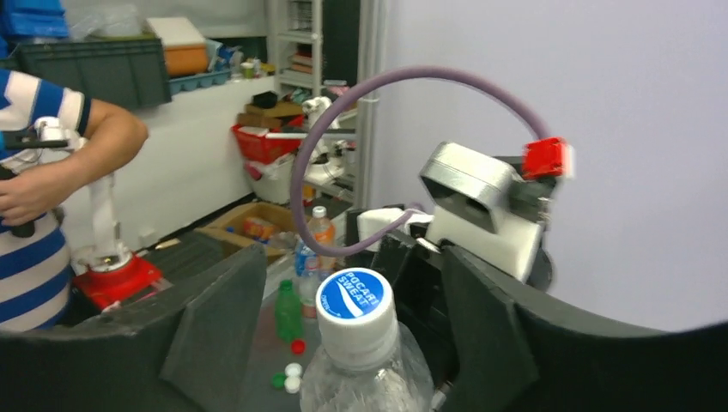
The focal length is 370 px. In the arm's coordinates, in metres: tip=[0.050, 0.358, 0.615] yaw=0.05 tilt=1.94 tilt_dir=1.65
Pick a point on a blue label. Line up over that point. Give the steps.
Blue label: at (352, 293)
Going straight down, the gripper lands at: (352, 269)
Gap right in the image ≈ 0.000 m
Gap up in the image ≈ -0.013 m
Image right, in the arm's axes = (cos(yaw), sin(yaw)) = (cos(0.05), sin(0.05)) = (0.999, 0.050)
Image up, in the arm's axes = (-sin(yaw), cos(yaw)) = (-0.050, 0.999)
Move = gap right × image right + gap up × image up = 0.000 × (0.999, 0.050) + (-0.013) × (-0.050, 0.999) = (0.001, -0.013) m
New position = tip + move = (0.050, 0.358) + (0.001, -0.013) = (0.051, 0.345) m
Distance to move = √(0.001² + (-0.013)²) = 0.013 m
Lined up already (within 0.02 m)? 0.013 < 0.02, so yes
